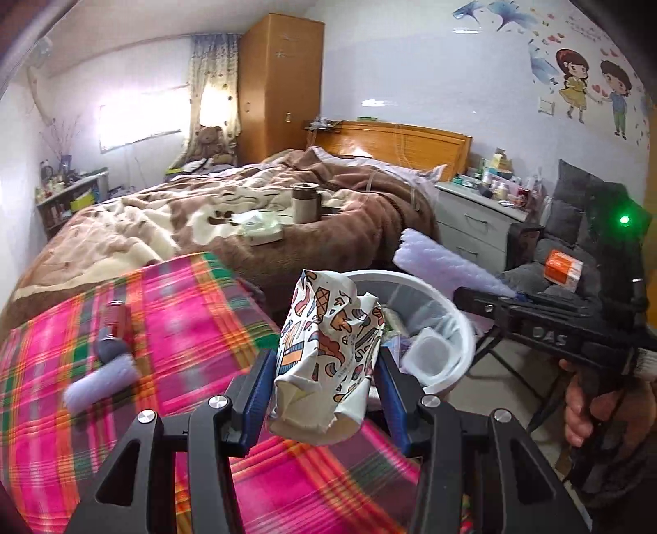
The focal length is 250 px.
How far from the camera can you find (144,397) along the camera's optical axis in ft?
0.652

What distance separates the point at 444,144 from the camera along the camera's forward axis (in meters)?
1.098

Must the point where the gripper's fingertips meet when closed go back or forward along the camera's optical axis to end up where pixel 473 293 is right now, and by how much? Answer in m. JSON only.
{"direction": "forward", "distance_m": 0.035}

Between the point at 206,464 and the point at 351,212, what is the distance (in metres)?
0.836

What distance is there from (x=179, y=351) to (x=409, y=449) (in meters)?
0.277

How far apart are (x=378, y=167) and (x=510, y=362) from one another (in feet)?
3.524

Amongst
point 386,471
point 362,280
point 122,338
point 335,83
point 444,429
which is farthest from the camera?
point 335,83

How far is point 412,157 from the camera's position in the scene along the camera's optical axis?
4.237 feet

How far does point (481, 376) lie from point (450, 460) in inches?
38.70

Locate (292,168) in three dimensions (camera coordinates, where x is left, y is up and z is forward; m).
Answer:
(0.197, 0.712, 1.371)

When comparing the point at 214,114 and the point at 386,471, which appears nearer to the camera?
the point at 386,471

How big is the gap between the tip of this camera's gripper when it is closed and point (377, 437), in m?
0.125

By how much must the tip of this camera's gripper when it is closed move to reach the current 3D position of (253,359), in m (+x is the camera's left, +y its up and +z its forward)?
(0.079, -0.043, 0.130)

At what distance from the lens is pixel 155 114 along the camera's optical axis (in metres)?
1.600

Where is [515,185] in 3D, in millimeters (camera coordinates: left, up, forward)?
(-773, 419, 753)

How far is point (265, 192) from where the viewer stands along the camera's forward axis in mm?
870

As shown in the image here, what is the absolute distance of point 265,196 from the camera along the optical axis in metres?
0.861

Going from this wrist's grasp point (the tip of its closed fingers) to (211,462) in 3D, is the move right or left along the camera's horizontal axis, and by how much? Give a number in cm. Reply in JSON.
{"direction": "left", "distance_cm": 3.0}

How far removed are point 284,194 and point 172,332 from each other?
0.738 metres

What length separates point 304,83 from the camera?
5.401 feet

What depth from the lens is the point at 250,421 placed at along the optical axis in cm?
7.3

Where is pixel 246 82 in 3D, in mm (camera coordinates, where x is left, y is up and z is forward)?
(755, 1945, 1703)

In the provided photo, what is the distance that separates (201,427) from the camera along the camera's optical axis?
0.203 ft

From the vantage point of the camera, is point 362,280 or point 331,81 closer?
point 362,280

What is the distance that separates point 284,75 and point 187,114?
1044mm

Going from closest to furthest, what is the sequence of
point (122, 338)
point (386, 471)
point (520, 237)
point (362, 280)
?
point (386, 471), point (122, 338), point (362, 280), point (520, 237)

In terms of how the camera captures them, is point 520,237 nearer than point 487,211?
Yes
